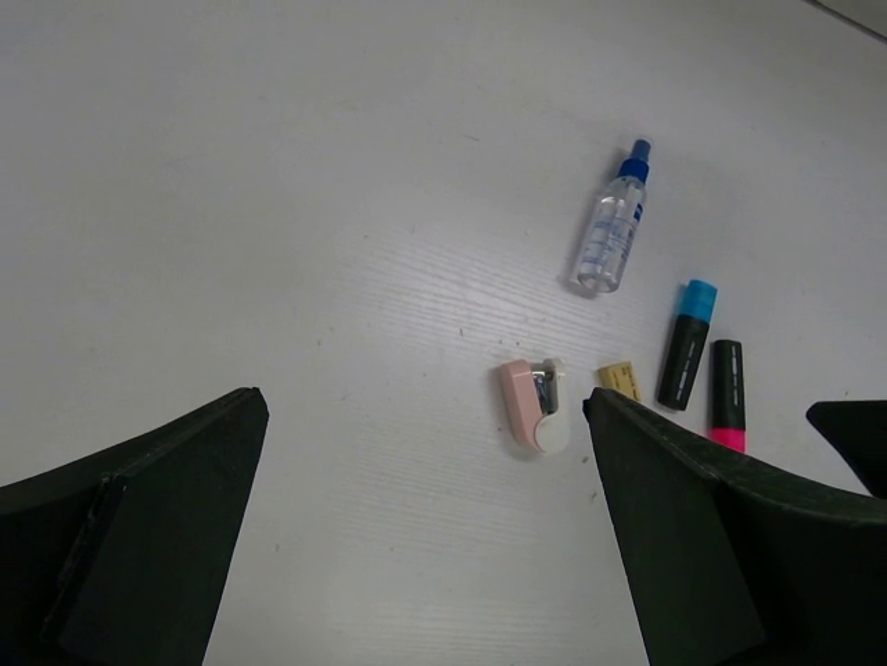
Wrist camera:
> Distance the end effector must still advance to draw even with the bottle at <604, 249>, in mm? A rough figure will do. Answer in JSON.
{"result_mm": 220}
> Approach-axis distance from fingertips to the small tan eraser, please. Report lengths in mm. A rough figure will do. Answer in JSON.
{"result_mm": 149}
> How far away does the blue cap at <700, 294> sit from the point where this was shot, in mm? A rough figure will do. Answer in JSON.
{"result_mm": 429}
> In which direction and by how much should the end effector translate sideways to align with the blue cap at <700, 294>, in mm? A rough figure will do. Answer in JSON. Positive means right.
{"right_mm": 208}
